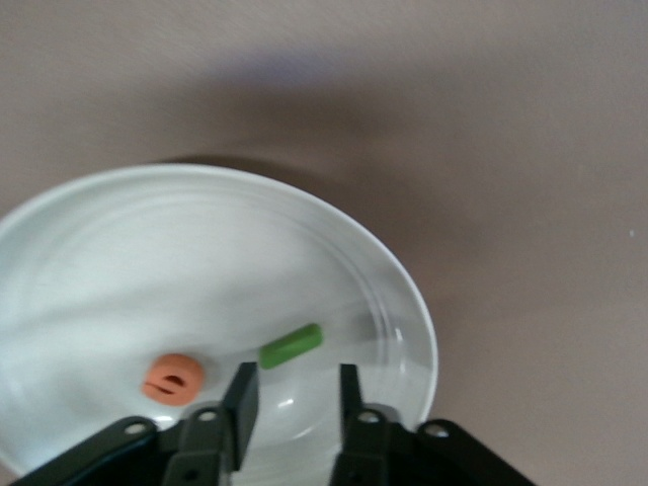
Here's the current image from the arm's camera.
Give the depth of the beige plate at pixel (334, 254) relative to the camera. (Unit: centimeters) 16.3 centimeters
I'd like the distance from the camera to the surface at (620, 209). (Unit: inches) 6.8 inches
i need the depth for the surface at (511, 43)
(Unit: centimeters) 14.2 centimeters
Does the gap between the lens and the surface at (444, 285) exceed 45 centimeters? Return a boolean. False
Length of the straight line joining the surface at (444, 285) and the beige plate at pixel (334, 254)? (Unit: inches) 2.3 inches
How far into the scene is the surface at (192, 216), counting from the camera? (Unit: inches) 6.1 inches
